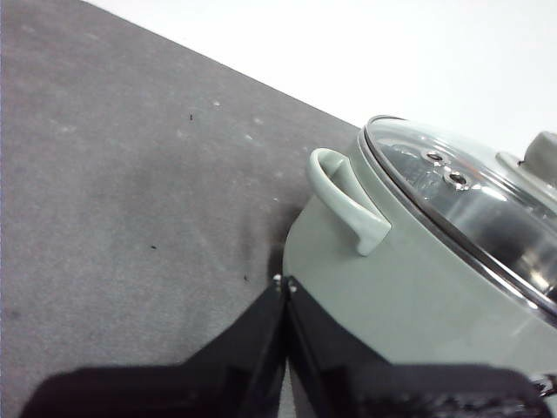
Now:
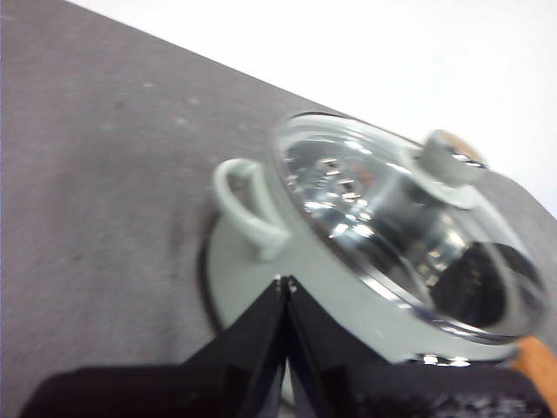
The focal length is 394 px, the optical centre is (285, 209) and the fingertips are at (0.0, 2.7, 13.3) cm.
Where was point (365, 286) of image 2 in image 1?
[490, 281]
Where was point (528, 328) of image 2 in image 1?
out of view
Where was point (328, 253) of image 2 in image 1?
[447, 243]
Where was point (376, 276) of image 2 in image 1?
[498, 271]
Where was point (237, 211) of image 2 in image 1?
[337, 193]
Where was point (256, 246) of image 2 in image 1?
[356, 235]
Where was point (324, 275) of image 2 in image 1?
[436, 269]
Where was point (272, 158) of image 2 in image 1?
[366, 149]
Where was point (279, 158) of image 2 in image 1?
[375, 148]
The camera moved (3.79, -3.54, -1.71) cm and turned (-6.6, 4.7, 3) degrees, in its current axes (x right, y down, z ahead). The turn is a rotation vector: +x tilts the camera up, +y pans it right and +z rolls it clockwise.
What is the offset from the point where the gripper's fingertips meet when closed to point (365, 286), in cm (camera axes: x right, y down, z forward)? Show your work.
Match in image 1: (490, 281)
Lens distortion: small
Without the rotation = (490, 281) rotated by (6.6, -4.7, -3) degrees = (450, 224)
Disparity in x = 450 − 365 = 85 px
Pixels from centre = 450 − 285 = 165 px
Depth = (focal length × move right − pixels from centre × move ahead) ÷ disparity = (394 × 3.79 − 165 × (-1.71)) ÷ 85 = (1493.26 − (-282.15)) ÷ 85 = 1775.41 ÷ 85 = 20.9 cm
Right of the camera = (x − centre x) × depth ÷ focal length = (365 − 285) × 20.9 ÷ 394 = 4.2 cm
Down from the camera = (y − centre y) × depth ÷ focal length = (286 − 209) × 20.9 ÷ 394 = 4.1 cm
From the fingertips = (right, down, depth) − fingertips = (4.2, 4.1, 20.9) − (0.0, 2.7, 13.3) = (4.2, 1.4, 7.6) cm
Would the fingertips close on that exact spot? no
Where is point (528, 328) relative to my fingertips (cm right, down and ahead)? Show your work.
Match in image 1: out of view, so can't triangulate
Estimated depth ≈ 26.2 cm
Right of the camera = (x − centre x) × depth ÷ focal length = (528 − 285) × 26.2 ÷ 394 = 16.2 cm
Down from the camera = (y − centre y) × depth ÷ focal length = (328 − 209) × 26.2 ÷ 394 = 7.9 cm
From the fingertips = (right, down, depth) − fingertips = (16.2, 7.9, 26.2) − (0.0, 2.7, 13.3) = (16.2, 5.2, 12.9) cm
Would the fingertips close on that exact spot? no
